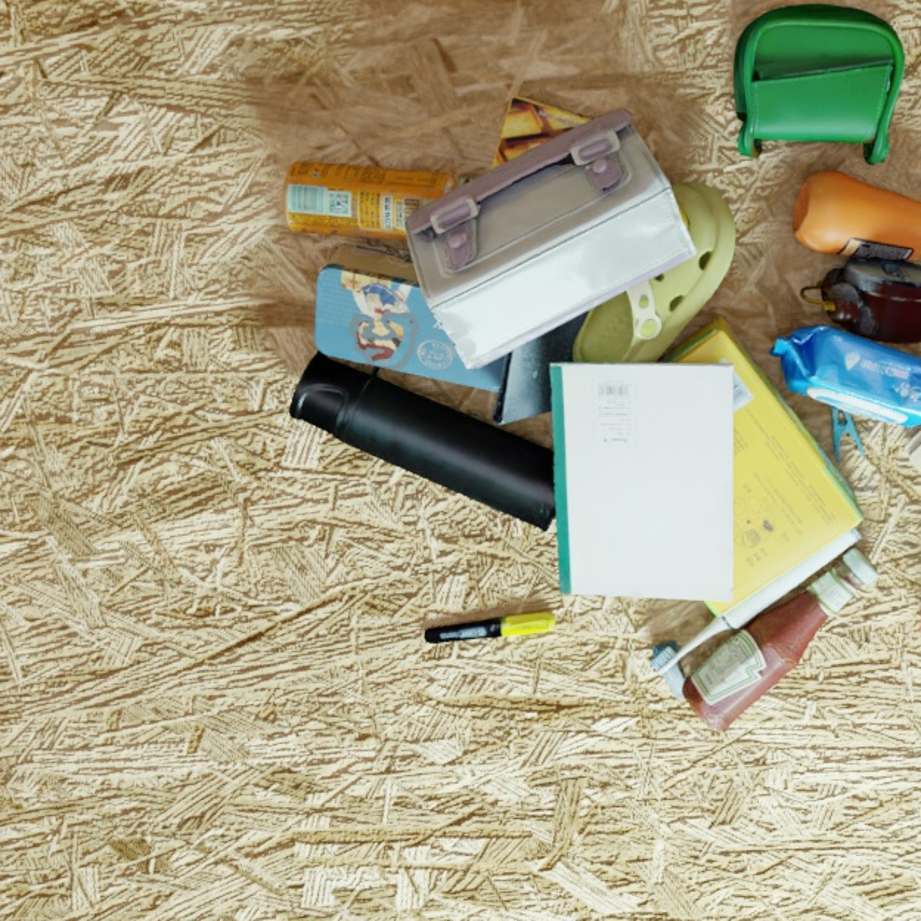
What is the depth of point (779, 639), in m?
1.185
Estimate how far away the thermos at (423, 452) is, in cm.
116.7
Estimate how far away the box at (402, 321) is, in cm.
113.0
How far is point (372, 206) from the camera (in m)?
1.085
